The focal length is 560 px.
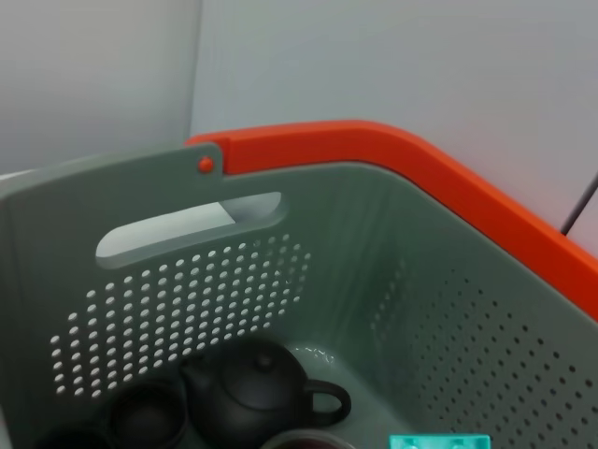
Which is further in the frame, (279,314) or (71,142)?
(71,142)

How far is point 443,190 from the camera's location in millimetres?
336

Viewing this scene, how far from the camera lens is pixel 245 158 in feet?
1.01

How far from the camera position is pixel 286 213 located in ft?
1.15

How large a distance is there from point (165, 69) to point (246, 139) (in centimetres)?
36.1

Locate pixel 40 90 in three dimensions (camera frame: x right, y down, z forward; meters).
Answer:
(-0.274, -0.142, 0.594)

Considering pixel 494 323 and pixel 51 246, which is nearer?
pixel 51 246

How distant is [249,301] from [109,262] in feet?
0.37

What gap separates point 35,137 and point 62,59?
99mm

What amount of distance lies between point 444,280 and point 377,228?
54 millimetres

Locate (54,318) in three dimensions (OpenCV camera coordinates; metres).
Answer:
(-0.127, 0.047, 0.292)

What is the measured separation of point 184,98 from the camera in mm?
648

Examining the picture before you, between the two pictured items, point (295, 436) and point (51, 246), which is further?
point (295, 436)

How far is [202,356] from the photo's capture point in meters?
0.39

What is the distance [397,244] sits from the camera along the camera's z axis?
37.3 cm

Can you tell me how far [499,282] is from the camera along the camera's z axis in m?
0.32

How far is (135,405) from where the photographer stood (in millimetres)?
363
